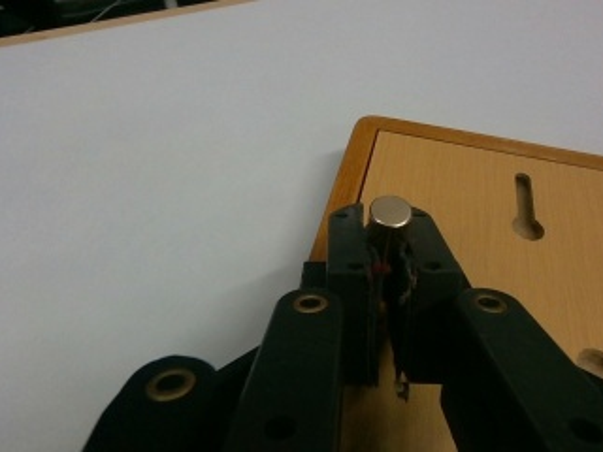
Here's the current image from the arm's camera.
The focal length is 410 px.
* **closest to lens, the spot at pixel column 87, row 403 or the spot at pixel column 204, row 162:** spot at pixel column 87, row 403
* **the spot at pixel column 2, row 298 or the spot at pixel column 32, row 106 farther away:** spot at pixel column 32, row 106
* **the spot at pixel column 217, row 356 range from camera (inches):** 4.7
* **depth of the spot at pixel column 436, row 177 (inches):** 5.3
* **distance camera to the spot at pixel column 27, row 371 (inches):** 4.8
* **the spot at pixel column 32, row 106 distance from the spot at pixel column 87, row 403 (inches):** 6.1
